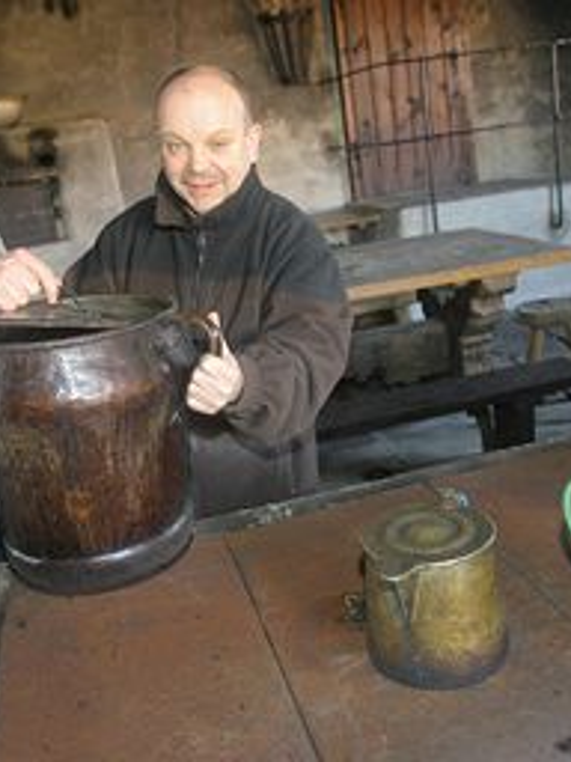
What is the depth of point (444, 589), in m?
0.984
